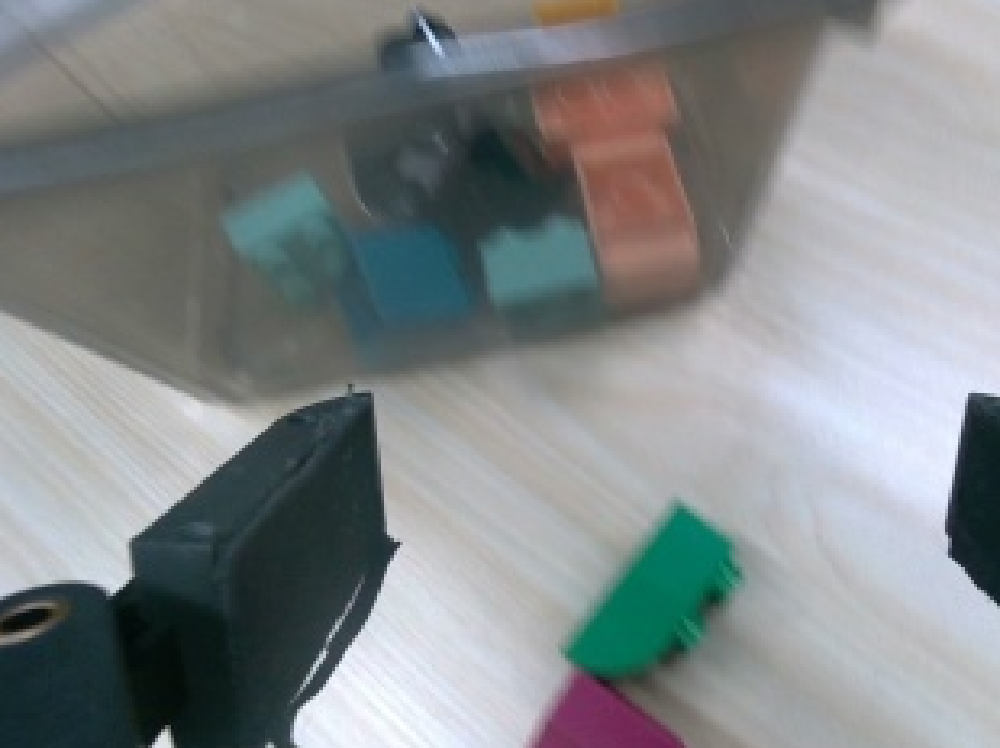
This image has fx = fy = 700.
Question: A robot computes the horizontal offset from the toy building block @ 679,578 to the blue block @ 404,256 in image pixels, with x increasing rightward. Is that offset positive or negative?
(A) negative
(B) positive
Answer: A

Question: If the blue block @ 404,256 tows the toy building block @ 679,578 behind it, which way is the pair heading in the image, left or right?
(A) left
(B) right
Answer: A

